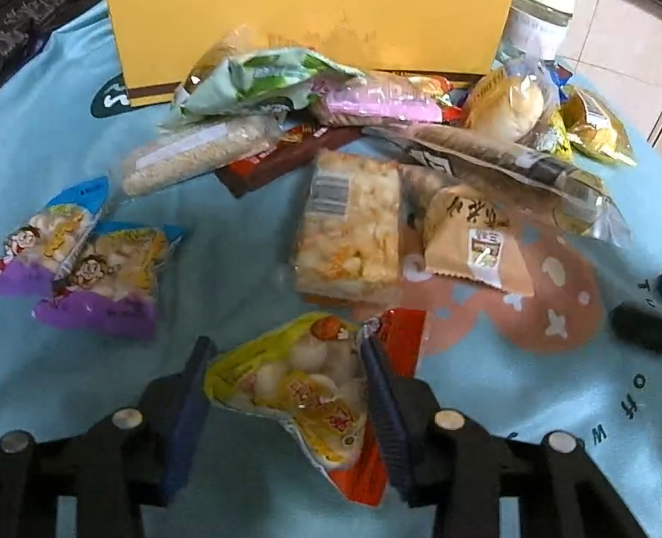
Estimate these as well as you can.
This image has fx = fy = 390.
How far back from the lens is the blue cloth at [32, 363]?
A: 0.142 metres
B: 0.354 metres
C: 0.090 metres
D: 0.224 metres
A
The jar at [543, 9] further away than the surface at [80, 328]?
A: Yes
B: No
A
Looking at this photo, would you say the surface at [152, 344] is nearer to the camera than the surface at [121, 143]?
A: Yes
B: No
A
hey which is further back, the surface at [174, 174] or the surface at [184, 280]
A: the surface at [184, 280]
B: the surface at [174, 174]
B
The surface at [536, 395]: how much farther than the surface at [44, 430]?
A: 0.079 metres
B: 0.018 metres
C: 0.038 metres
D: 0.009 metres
C
